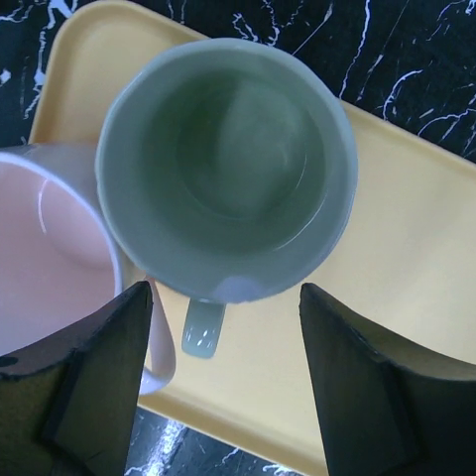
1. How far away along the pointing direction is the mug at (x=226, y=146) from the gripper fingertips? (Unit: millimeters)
Approximately 89 millimeters.
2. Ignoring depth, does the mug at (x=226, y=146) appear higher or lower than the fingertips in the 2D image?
In the 2D image, the mug at (x=226, y=146) appears higher than the fingertips.
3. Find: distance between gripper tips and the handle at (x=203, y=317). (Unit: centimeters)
It measures 1.6 centimeters.
